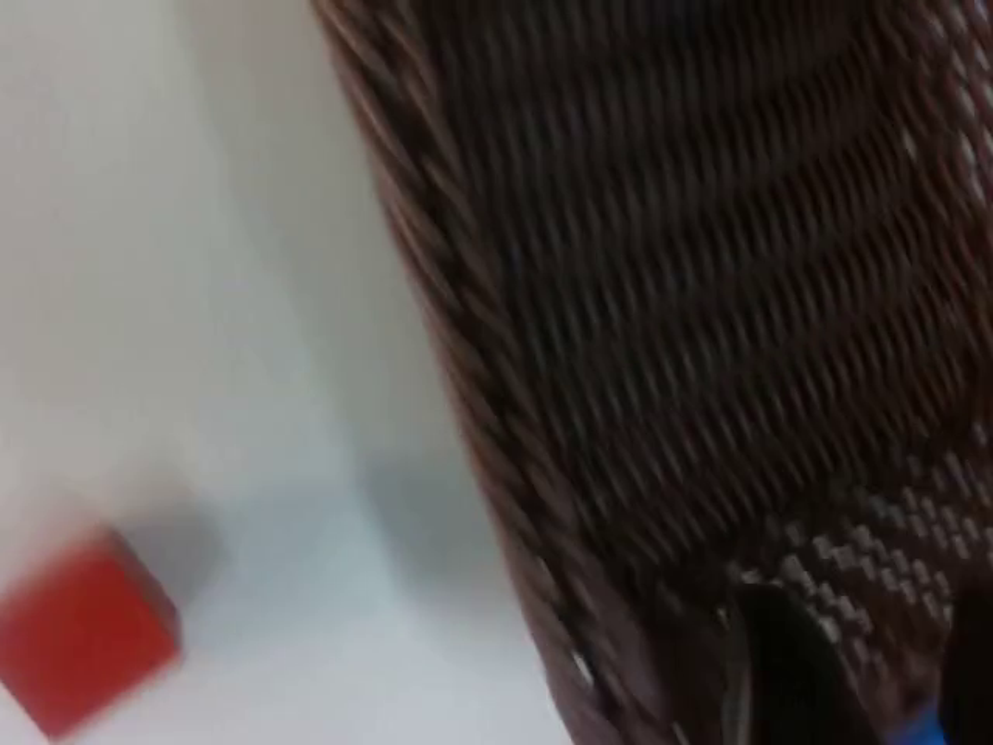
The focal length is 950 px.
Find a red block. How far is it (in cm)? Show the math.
Position in the image: (87, 629)
Edges: (39, 576), (121, 693)
Apparent span = √((121 − 39)² + (693 − 576)²) = 143 px
Physical span ≈ 2.8 cm
Distance = focal length × physical span / apparent span = 950 × 2.8 / 143 = 18.6 cm
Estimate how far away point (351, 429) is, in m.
0.234
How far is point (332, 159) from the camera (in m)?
0.230
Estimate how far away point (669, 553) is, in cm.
24.7
